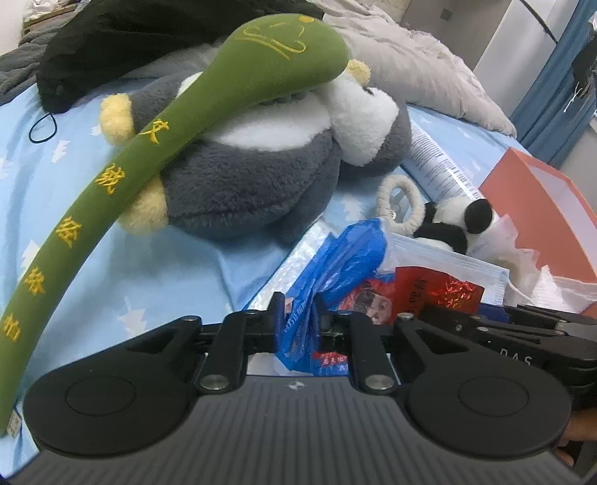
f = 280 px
* **the spot at (380,191) depth estimate (inches):** 9
* **d(the spot at (424,174), the spot at (253,228)) (inches):** 9
* **depth to the spot at (322,172) (inches):** 8
* **depth reading for the spot at (424,174) (inches):** 12
* **depth to the spot at (453,290) (inches):** 7
* **camera-nearest of the spot at (415,73) and the spot at (201,287):** spot at (201,287)
* **direct distance the spot at (380,191)–the spot at (201,287) (inches):** 6
* **the spot at (253,228) camera depth (inches):** 7
